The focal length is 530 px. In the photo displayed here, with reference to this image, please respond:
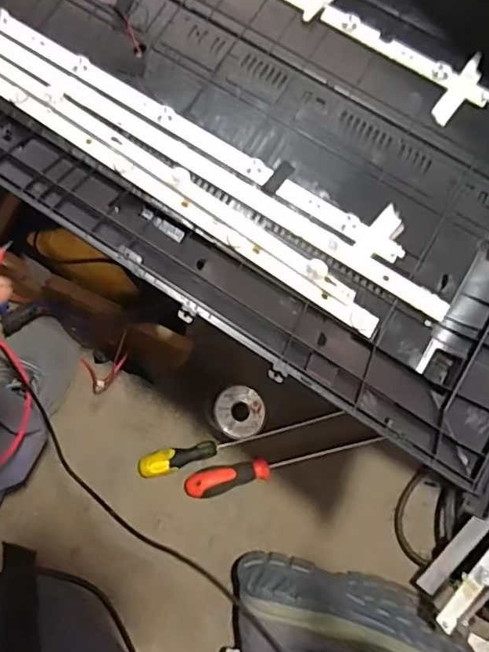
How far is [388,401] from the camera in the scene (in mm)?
405

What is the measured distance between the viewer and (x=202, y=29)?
0.43 metres

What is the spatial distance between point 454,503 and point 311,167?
509 mm

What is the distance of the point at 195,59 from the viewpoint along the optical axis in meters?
0.43

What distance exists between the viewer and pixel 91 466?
2.199 ft

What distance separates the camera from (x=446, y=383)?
431mm

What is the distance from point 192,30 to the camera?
0.43 m

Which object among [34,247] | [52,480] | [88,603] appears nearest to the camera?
[88,603]

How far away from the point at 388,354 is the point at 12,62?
1.250 ft

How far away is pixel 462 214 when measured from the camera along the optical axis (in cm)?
45.0

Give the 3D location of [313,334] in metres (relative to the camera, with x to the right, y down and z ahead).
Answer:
(0.045, 0.002, 0.407)

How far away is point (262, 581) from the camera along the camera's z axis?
63.7 cm

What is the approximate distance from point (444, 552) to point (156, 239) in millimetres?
540

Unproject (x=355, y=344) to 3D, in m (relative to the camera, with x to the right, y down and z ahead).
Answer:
(0.075, 0.008, 0.416)

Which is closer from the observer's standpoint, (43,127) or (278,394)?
(43,127)

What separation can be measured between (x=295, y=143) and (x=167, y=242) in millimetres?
137

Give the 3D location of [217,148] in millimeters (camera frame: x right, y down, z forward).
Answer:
(-24, -147, 422)

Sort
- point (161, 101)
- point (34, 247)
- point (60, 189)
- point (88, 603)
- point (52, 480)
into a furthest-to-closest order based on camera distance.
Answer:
point (52, 480) > point (34, 247) > point (88, 603) > point (161, 101) > point (60, 189)

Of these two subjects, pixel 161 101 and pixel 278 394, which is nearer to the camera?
pixel 161 101

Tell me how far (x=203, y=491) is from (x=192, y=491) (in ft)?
0.04

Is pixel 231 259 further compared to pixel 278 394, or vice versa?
pixel 278 394

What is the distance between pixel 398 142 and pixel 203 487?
1.469 feet

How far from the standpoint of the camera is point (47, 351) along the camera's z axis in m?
0.63
